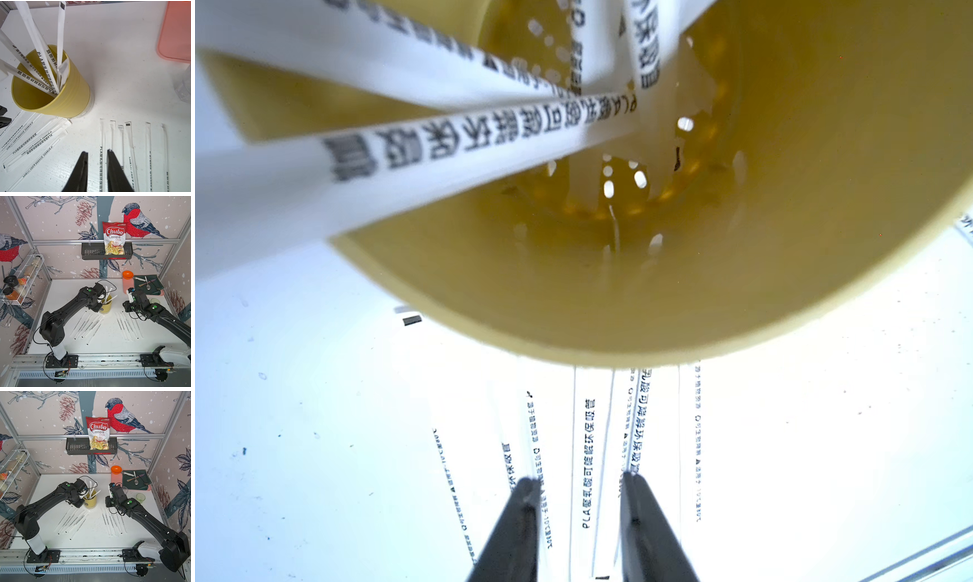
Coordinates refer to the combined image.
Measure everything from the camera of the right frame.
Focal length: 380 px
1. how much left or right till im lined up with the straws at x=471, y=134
left by 1.9 cm
